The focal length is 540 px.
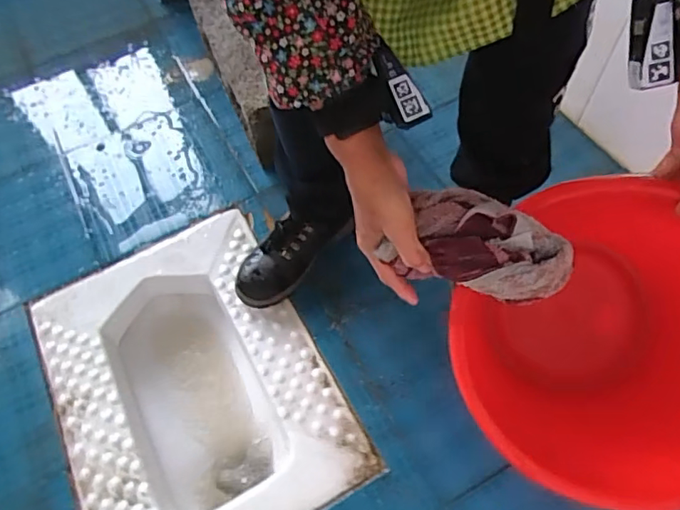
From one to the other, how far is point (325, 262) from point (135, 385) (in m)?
0.363

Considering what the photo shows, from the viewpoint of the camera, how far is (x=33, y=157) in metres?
1.061

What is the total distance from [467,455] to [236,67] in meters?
0.726

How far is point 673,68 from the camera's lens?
41.6cm

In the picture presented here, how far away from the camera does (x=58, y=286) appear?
90.8 centimetres

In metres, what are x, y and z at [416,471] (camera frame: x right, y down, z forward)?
(0.103, 0.293, 0.745)

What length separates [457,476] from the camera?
741 millimetres

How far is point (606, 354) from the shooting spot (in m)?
0.697

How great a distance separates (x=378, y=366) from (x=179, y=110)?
656 mm

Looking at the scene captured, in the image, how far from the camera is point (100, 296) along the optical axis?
0.896 metres

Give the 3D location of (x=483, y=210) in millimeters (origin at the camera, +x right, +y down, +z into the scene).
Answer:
(120, -37, 458)

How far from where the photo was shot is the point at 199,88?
3.681ft

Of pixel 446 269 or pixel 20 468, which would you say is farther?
pixel 20 468

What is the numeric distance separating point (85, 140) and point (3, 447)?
58.1 centimetres

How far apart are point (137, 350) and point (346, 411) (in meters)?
0.367

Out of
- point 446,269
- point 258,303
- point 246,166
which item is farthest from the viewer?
point 246,166

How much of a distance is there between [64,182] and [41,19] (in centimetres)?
55.3

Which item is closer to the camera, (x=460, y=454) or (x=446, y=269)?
(x=446, y=269)

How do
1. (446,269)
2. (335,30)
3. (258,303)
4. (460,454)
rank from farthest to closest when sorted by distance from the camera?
(258,303)
(460,454)
(446,269)
(335,30)

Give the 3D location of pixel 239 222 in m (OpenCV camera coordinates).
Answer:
(-0.176, -0.058, 0.952)

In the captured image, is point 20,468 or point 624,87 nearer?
point 20,468

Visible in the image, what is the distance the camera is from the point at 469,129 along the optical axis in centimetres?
68.9

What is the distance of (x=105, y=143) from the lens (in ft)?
3.451
